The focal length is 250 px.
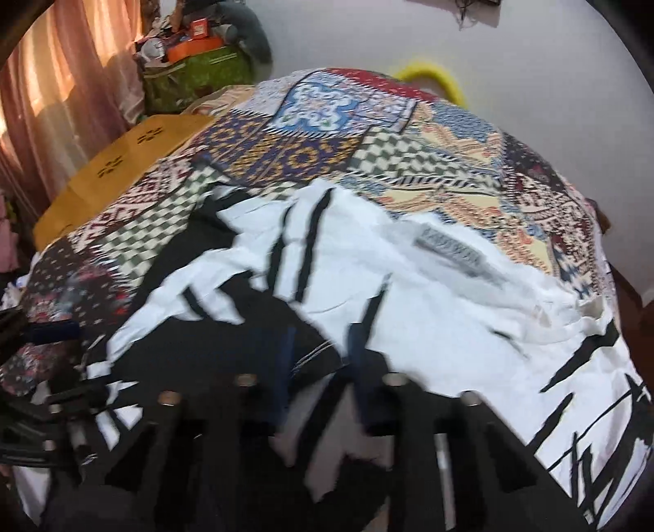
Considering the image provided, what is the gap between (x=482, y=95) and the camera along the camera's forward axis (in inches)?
28.97

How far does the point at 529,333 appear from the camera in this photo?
0.104 metres

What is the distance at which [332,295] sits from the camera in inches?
5.13

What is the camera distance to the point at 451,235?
5.44 inches

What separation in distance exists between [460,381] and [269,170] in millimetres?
328

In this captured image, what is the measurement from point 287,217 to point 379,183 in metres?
0.144

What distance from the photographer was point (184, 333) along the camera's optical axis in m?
0.117

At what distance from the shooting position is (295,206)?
176mm

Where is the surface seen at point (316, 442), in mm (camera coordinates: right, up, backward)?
(-1, -71, -88)

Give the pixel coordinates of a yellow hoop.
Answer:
(433, 75)

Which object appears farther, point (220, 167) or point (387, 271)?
point (220, 167)

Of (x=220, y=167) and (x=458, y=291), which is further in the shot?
(x=220, y=167)

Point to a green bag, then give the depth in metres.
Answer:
(196, 77), 0.857 metres

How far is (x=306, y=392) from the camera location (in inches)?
3.93

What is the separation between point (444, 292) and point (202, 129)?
47.2 cm

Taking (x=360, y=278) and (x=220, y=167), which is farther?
(x=220, y=167)

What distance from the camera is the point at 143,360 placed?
10.8cm

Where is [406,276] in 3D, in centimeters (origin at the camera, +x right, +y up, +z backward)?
(4.8, -0.2, -13.3)

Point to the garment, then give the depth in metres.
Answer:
(408,295), 0.126 metres

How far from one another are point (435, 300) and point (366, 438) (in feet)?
0.251
